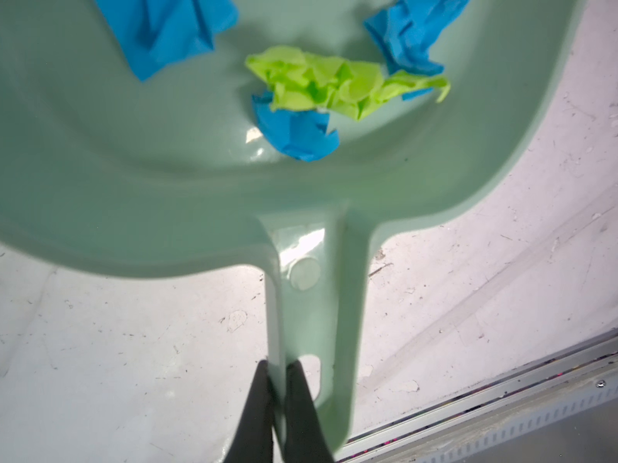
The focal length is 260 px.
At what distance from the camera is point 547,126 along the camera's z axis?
6.85 inches

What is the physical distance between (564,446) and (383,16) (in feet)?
1.82

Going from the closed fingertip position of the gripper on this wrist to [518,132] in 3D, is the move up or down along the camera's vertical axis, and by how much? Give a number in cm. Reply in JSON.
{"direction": "up", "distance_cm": 7.6}

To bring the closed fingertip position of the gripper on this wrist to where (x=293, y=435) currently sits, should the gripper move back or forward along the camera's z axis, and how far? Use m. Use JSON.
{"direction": "back", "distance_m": 0.030}

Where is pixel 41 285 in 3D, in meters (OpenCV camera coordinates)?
(-0.151, 0.029, 0.132)

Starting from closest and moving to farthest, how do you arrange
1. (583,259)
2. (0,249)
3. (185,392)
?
(0,249), (185,392), (583,259)

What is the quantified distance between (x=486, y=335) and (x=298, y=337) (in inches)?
9.27

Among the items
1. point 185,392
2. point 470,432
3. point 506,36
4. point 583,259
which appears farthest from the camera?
point 470,432

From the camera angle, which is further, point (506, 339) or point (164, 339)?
point (506, 339)

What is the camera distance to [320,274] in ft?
0.25

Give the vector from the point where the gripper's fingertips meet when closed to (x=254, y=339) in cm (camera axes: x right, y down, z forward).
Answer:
(-2.9, 2.3, 9.2)

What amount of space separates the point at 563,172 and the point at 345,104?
19.0cm

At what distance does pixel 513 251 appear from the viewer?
0.21 m

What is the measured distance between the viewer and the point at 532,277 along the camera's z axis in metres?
0.23

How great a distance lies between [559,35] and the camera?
2.93 inches

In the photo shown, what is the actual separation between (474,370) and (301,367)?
0.824ft

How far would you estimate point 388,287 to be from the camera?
0.643ft

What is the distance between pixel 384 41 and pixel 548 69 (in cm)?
4.3

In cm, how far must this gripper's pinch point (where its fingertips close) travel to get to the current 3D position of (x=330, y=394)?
1.9

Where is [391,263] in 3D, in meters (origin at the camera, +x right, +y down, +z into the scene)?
(0.056, 0.021, 0.188)

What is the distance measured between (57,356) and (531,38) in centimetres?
26.6

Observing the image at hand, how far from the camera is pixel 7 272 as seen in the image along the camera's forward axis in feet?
0.41

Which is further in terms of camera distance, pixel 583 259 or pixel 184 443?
pixel 583 259

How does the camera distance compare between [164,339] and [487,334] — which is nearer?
[164,339]

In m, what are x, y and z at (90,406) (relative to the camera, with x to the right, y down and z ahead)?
(-0.159, 0.120, 0.174)

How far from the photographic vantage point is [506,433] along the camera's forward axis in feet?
1.11

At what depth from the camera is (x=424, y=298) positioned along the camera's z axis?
0.687 ft
